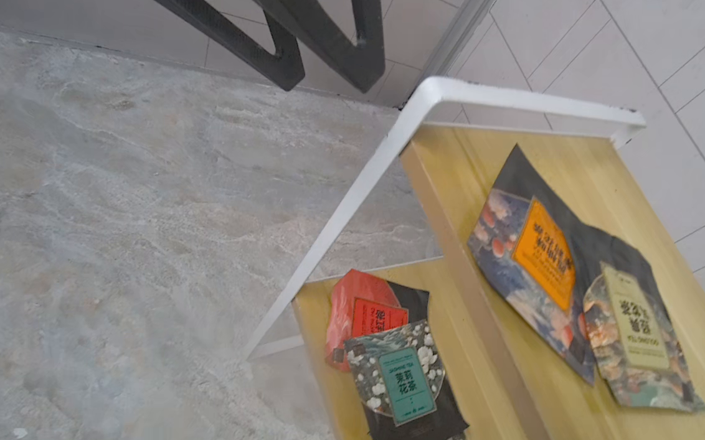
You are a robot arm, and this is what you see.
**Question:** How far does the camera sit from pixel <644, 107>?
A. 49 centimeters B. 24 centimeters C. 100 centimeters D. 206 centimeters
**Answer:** A.

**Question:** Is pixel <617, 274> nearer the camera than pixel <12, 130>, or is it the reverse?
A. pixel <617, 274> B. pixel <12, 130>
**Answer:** A.

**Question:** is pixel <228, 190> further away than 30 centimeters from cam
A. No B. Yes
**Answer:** B.

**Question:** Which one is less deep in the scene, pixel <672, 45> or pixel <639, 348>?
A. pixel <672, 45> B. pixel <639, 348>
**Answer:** B.

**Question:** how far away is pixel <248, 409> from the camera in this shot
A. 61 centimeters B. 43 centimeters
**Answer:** B.

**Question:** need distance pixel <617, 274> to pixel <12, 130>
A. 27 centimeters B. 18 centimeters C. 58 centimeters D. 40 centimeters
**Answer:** C.

